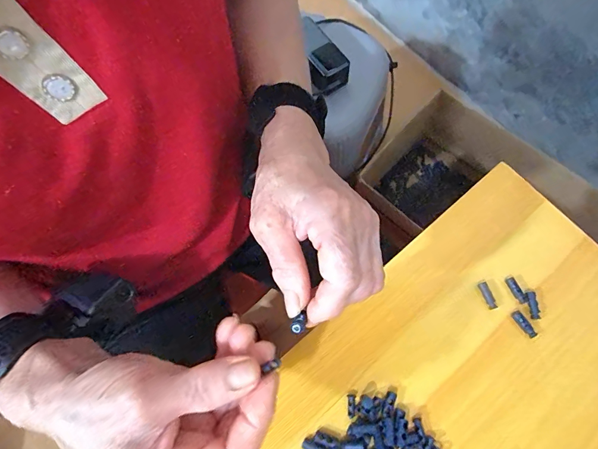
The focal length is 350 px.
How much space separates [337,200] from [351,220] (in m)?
0.01

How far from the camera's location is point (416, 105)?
3.466ft

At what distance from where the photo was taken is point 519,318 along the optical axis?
0.962 feet

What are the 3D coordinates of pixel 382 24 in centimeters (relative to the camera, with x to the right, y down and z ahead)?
(24.5, -57.7, 100.9)

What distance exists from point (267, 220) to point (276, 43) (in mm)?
155

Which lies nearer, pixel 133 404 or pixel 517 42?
pixel 133 404

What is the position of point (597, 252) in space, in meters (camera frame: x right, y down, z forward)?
(0.275, 0.026, 0.311)

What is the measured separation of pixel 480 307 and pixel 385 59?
0.52m

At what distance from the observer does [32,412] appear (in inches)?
7.72

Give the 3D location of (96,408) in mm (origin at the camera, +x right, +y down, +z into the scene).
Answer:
(-98, 90, 178)

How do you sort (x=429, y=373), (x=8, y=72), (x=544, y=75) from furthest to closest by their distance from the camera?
(x=544, y=75) → (x=429, y=373) → (x=8, y=72)

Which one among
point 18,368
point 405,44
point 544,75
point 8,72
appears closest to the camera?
point 8,72

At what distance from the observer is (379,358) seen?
0.29 metres

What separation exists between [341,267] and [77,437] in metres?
0.15

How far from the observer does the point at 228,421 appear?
0.679 ft

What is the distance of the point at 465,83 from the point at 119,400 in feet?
3.33

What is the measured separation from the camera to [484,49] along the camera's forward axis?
0.82 m

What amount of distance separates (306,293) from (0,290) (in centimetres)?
21.3

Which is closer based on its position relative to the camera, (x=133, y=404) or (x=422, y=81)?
(x=133, y=404)

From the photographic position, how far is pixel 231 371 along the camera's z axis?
0.19m

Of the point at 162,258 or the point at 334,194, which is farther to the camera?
the point at 162,258

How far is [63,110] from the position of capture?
186mm

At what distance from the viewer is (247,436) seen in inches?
7.01
